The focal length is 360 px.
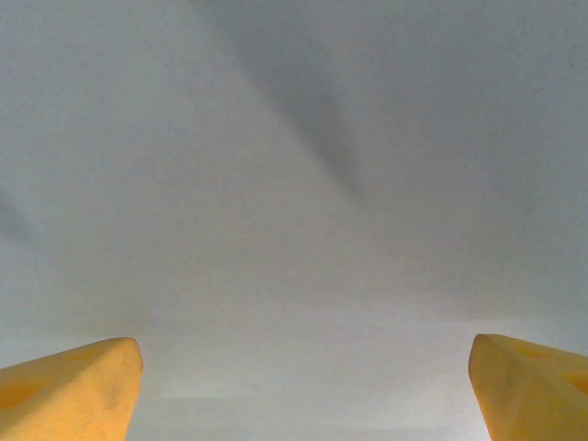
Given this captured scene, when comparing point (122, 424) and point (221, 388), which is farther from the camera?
point (221, 388)

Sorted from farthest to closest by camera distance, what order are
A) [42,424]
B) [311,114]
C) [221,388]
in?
[221,388]
[311,114]
[42,424]

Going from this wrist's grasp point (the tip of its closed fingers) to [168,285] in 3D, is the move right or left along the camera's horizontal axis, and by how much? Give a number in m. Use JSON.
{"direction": "left", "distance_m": 0.037}

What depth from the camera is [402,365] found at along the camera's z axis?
0.11 meters

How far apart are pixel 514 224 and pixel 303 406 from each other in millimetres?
83

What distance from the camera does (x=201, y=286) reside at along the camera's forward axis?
0.10 m

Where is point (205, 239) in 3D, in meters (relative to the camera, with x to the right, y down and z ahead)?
(-0.024, 0.005, 0.094)

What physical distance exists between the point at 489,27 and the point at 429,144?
0.03 metres

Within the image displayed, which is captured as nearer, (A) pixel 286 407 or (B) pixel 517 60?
(B) pixel 517 60

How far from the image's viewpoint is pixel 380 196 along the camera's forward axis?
9.1cm

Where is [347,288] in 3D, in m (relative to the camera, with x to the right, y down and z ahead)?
(0.014, 0.019, 0.100)

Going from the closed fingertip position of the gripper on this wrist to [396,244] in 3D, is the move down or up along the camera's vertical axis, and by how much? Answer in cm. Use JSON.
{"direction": "up", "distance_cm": 2.9}

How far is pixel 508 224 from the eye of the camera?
0.09 m

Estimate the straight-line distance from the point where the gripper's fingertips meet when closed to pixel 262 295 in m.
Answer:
0.02

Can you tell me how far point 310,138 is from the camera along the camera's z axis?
0.09 meters

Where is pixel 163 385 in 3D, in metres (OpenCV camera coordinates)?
(-0.042, 0.051, 0.110)

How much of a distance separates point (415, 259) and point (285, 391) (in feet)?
0.19

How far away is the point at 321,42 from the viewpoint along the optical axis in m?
0.08

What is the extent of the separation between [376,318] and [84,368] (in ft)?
0.24

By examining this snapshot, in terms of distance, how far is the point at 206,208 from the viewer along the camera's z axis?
0.09 meters

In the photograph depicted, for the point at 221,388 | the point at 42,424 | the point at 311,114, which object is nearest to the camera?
the point at 42,424

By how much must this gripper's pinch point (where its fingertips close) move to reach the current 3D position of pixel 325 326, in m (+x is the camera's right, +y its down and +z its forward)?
(0.007, -0.005, 0.011)

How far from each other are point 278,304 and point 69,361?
0.166ft

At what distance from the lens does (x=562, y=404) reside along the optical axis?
0.203 feet

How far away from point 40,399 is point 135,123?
0.06m

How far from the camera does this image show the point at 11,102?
0.08 metres
